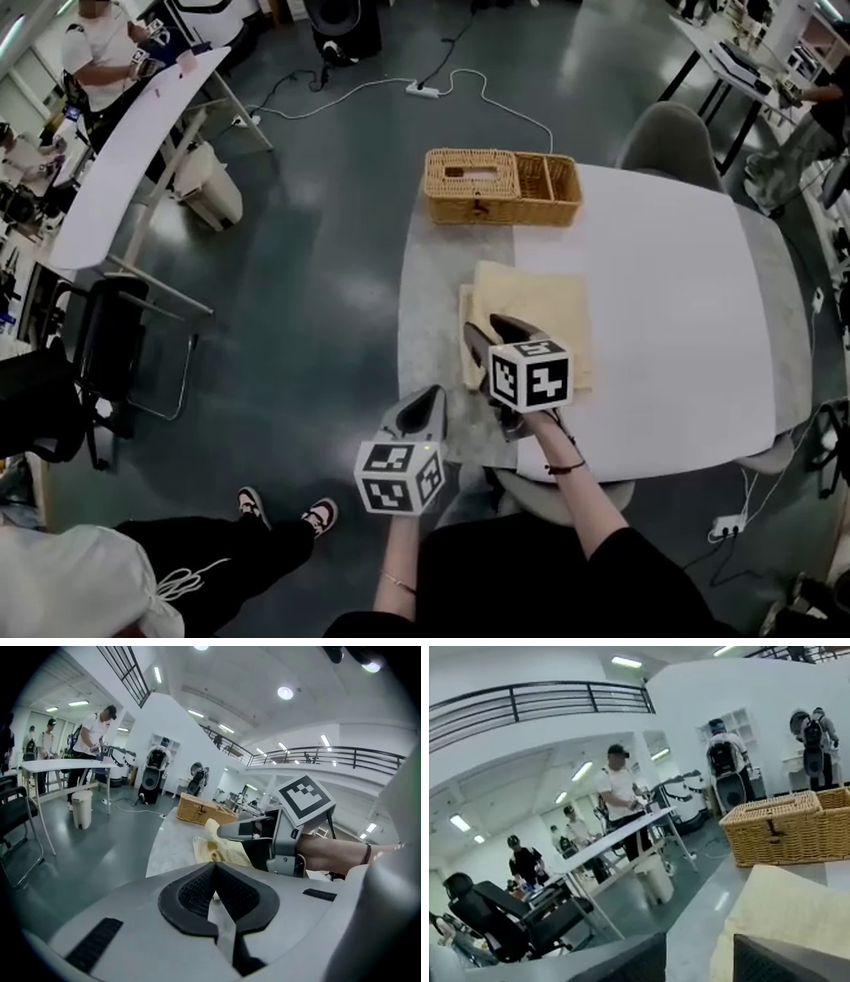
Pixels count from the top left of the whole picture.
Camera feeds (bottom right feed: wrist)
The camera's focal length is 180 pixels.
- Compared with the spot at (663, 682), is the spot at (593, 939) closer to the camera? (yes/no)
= Yes
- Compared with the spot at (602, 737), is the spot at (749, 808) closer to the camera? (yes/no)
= Yes
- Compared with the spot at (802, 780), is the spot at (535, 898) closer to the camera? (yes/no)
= Yes
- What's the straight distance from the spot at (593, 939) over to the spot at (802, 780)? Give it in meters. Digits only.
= 3.90
